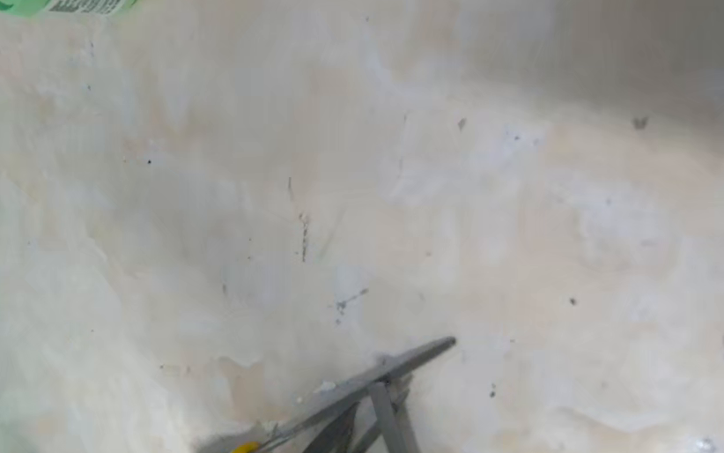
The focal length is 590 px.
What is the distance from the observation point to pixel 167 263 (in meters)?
0.273

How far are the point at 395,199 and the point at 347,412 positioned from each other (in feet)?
0.256

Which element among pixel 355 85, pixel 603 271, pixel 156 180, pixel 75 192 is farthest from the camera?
pixel 75 192

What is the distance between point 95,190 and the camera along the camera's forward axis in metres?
0.305

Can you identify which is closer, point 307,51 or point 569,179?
point 569,179

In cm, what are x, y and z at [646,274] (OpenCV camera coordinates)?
(6.6, 1.2, 15.8)

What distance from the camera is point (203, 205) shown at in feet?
0.826

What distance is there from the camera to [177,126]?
254 millimetres

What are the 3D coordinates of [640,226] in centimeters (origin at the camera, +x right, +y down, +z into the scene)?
(6.5, 0.1, 15.7)

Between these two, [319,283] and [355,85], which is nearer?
[355,85]

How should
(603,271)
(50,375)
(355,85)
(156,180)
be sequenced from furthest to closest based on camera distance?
(50,375), (156,180), (355,85), (603,271)

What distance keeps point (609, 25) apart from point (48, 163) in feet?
0.995

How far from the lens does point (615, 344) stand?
16.3 cm

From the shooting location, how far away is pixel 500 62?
17.1cm

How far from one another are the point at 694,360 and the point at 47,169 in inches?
12.96

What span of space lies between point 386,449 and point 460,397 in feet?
0.126

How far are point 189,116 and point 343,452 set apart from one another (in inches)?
5.64

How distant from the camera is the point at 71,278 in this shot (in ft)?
1.103

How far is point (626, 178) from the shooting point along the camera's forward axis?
0.517ft

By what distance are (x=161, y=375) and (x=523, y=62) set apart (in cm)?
22.2

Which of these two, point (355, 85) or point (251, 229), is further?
point (251, 229)

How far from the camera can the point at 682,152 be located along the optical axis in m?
0.151

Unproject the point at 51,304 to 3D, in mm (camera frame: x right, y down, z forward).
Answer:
(-205, 48, 359)
